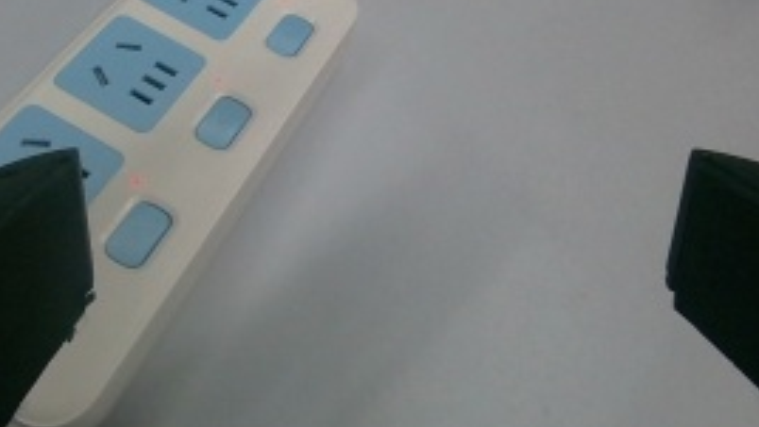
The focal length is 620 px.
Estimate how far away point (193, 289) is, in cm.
19.1
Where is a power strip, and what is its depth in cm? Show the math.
Position in the image: (179, 89)
Edge pixels: (31, 86), (203, 258)
Size in pixels = √((203 − 31)² + (258 − 86)²) = 243 px
Physical size ≈ 7.3 cm
Distance = focal length × physical size ÷ size in pixels = 620 × 7.3 ÷ 243 = 18.6 cm
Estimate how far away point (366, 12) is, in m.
0.262
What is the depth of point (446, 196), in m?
0.223
